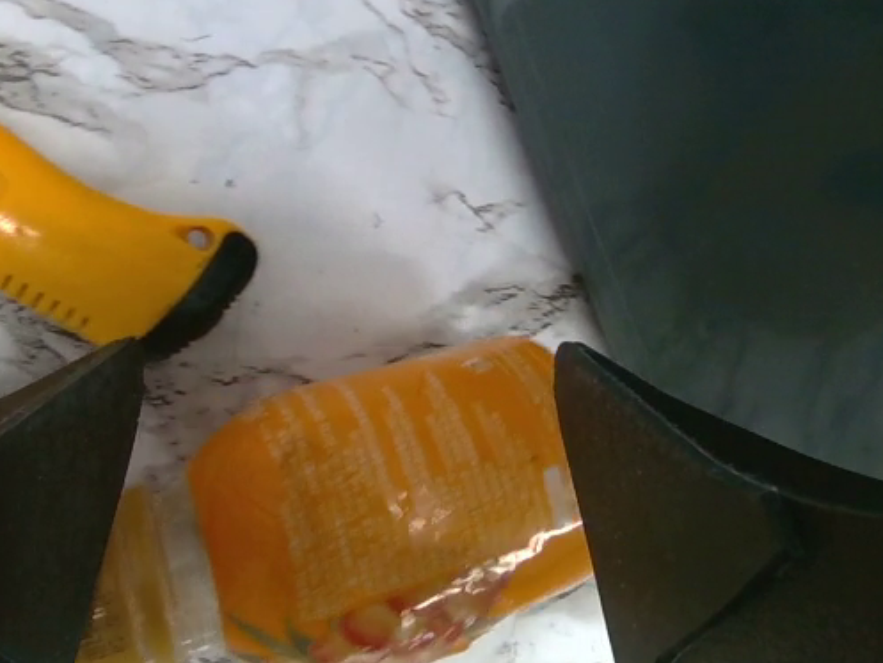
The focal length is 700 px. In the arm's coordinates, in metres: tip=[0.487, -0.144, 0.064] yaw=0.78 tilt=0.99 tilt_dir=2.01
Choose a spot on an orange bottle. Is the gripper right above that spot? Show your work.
Orange bottle: at (375, 514)
Spot straight below the gripper: (277, 344)
Gap right in the image ≈ 0.000 m
Gap up in the image ≈ -0.030 m
Image right, in the arm's axes = (cos(yaw), sin(yaw)) = (cos(0.78), sin(0.78)) = (0.711, 0.703)
Image up, in the arm's axes = (-sin(yaw), cos(yaw)) = (-0.703, 0.711)
Move = gap right * image right + gap up * image up = 0.000 * (0.711, 0.703) + (-0.030) * (-0.703, 0.711) = (0.021, -0.021) m
New position = tip + move = (0.487, -0.144) + (0.021, -0.021) = (0.508, -0.165) m
Length of the move = sqrt(0.021^2 + (-0.021)^2) = 0.030 m
Lined up (within 0.02 m)? 0.030 >= 0.02, so no
